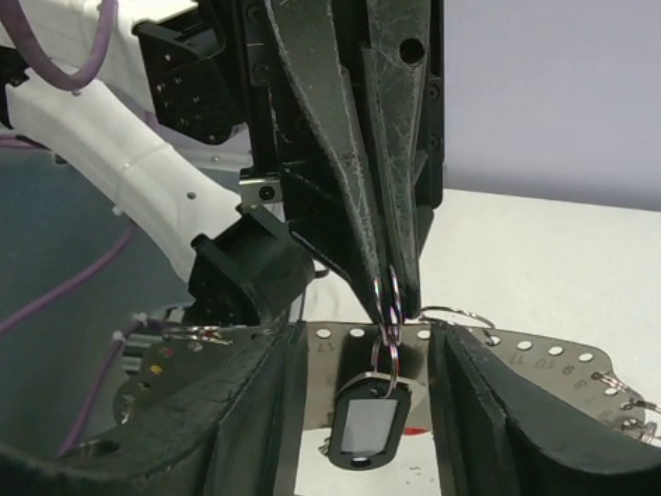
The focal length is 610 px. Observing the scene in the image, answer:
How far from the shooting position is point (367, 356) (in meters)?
0.157

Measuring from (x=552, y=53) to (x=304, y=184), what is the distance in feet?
1.705

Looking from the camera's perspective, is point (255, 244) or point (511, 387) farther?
point (255, 244)

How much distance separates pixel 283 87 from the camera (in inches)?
7.85

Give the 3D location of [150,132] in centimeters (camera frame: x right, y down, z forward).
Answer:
(-13.5, -8.7, 47.4)

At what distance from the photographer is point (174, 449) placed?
7.6cm

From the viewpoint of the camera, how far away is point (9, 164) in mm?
718

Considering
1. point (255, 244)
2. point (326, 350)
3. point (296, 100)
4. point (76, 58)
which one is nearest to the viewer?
point (326, 350)

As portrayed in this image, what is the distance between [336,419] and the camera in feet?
0.518

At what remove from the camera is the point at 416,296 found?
16.0 cm

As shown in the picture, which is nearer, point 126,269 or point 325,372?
point 325,372

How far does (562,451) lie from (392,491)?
0.436 m

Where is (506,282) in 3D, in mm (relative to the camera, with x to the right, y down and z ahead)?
(188, 37, 635)

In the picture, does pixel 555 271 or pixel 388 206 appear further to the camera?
pixel 555 271

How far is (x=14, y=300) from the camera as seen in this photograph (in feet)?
1.914

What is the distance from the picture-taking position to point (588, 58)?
626 millimetres

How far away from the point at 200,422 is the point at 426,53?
0.447ft

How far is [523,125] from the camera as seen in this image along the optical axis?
0.692 meters

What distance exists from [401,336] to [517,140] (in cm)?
60.5

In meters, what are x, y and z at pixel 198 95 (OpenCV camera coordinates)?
(-0.070, -0.080, 0.331)

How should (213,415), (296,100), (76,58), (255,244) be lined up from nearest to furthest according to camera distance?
1. (213,415)
2. (296,100)
3. (76,58)
4. (255,244)

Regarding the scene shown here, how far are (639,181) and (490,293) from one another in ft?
0.910

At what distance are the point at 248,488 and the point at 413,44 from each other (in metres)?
0.142
